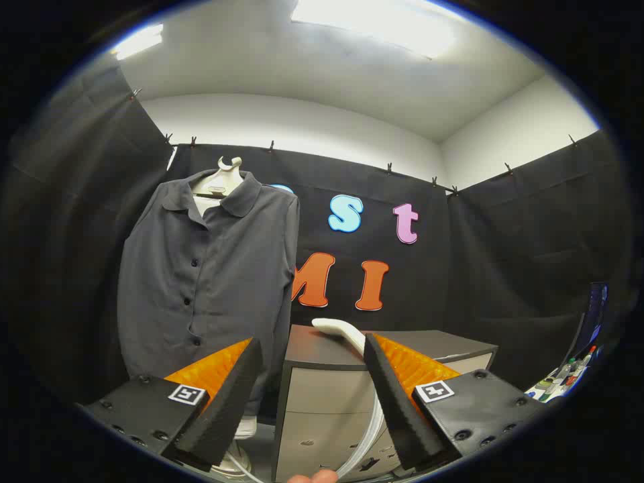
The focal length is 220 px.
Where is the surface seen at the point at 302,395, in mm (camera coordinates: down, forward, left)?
(348, 331, 35)

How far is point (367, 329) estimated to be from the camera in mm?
1209

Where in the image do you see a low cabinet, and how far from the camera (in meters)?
(342, 389), 0.342 meters

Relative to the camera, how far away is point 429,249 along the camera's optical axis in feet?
4.613

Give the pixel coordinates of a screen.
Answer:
[593, 315]

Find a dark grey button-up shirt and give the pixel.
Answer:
[208, 282]

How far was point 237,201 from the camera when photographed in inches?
19.74

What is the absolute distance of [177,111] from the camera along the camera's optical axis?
183.3 centimetres

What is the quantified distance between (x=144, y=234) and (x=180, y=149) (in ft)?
4.409

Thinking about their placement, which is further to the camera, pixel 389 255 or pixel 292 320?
pixel 389 255

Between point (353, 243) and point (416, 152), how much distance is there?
2.025 m

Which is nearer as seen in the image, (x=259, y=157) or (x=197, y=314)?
(x=197, y=314)

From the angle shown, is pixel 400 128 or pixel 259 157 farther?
pixel 400 128

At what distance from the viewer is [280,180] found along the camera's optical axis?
1.314 m

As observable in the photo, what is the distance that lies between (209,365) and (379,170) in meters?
1.633

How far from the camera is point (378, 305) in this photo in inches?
49.23

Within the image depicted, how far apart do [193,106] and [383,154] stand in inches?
97.70

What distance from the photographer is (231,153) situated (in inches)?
53.34

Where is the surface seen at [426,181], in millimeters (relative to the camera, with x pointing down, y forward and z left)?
(-565, 1584, -853)

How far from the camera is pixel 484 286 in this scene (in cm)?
110.7
